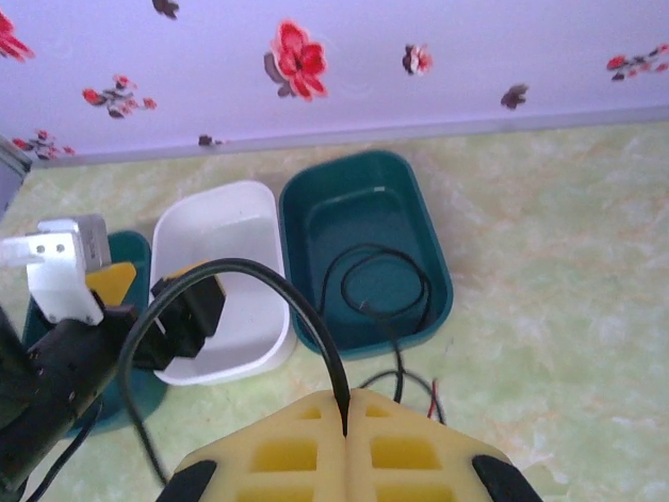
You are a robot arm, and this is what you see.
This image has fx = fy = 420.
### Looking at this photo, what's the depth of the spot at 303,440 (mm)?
approx. 71 millimetres

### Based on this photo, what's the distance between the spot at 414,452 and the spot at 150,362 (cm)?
approx. 29.6 centimetres

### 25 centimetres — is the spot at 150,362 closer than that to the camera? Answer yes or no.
no

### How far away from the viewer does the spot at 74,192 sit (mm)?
approx. 704 millimetres

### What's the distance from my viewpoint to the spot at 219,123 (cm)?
approx. 66.5 centimetres

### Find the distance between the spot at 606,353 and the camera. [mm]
approx. 404 millimetres

